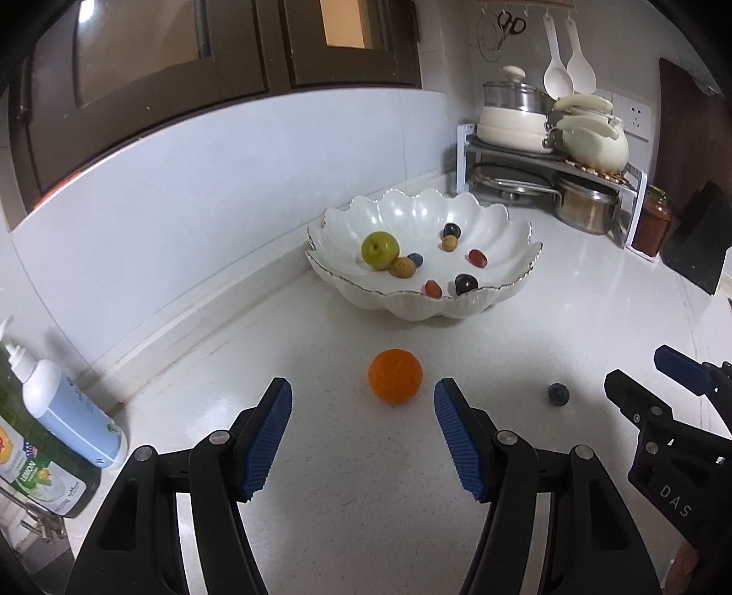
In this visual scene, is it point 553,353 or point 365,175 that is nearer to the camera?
point 553,353

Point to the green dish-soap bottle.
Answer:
(28, 462)

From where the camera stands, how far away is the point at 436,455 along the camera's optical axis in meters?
0.188

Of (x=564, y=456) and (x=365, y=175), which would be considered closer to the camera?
(x=564, y=456)

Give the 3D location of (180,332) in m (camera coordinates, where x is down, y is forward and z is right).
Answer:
(0.025, 0.282, -0.216)

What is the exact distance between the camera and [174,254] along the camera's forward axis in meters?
0.256

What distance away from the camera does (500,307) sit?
0.299 meters

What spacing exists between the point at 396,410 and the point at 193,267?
0.266 meters

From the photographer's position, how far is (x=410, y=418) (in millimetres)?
215

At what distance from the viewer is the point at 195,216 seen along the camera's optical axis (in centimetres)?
25.8

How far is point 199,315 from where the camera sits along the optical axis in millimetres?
295

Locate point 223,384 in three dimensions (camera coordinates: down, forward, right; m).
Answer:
(0.076, 0.259, -0.144)

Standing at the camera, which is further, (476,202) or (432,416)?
(476,202)

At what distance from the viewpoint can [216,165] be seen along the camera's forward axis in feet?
0.815

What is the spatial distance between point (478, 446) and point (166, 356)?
339 mm

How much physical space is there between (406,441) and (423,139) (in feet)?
1.760

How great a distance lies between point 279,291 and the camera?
0.367m

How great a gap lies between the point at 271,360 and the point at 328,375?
67 mm
